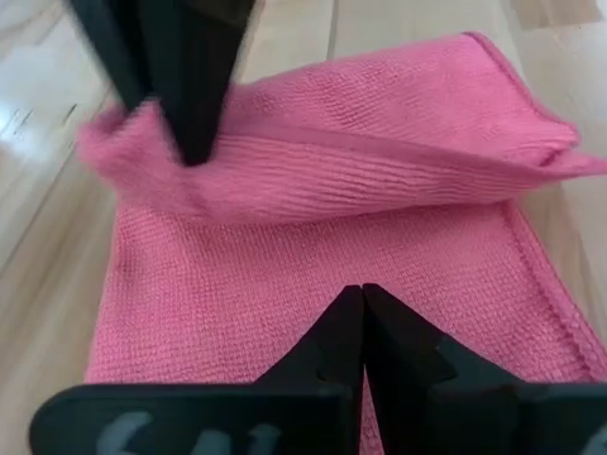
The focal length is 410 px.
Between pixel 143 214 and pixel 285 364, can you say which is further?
pixel 143 214

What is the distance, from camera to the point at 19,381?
134mm

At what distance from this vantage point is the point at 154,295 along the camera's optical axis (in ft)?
0.44

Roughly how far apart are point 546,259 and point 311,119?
8.7 centimetres

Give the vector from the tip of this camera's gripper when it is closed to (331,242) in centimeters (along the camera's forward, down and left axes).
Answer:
(2.4, -1.5, 0.6)

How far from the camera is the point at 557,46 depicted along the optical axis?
0.18 metres

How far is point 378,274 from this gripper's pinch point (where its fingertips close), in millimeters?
18

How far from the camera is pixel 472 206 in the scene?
0.430 feet

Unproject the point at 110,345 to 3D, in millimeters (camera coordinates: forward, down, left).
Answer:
(128, 37, 59)

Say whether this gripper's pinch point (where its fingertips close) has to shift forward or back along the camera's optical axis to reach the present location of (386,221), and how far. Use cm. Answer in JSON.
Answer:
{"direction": "forward", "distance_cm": 2.4}

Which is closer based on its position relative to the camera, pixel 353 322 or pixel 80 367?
pixel 353 322

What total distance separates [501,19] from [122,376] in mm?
228

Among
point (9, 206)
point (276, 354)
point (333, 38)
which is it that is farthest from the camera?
point (333, 38)

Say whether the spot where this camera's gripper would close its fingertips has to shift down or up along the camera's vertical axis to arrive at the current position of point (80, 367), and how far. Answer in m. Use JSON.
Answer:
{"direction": "down", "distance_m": 0.025}

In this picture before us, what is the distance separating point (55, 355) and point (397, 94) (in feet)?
0.49

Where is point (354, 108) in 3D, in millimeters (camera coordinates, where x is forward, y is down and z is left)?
(145, -42, -18)

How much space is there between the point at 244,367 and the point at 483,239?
0.265 feet

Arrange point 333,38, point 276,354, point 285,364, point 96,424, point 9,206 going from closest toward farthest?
1. point 96,424
2. point 285,364
3. point 276,354
4. point 9,206
5. point 333,38

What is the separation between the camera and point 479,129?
0.14m

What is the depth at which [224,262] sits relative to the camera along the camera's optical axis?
13.7 cm

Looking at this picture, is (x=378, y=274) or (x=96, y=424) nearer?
(x=96, y=424)

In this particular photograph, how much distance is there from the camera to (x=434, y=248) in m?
0.12

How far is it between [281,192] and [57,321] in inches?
3.77

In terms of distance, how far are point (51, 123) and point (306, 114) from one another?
158mm

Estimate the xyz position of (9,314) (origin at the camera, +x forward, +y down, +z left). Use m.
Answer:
(0.152, 0.031, 0.106)

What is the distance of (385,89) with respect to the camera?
15.0cm

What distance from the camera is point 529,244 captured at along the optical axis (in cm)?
12.0
